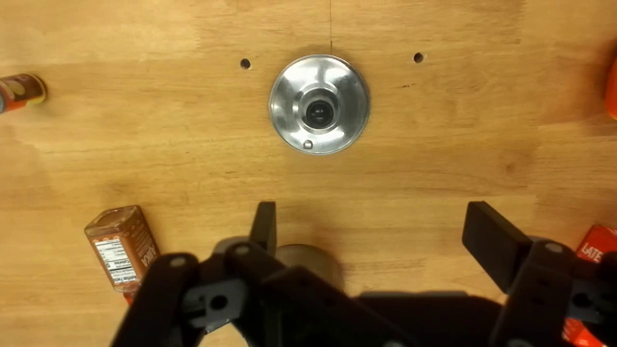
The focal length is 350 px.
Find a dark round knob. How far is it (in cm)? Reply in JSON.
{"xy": [320, 112], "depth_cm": 31.9}
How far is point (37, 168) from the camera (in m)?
0.374
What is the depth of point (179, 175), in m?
0.376
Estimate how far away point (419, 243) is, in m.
0.406
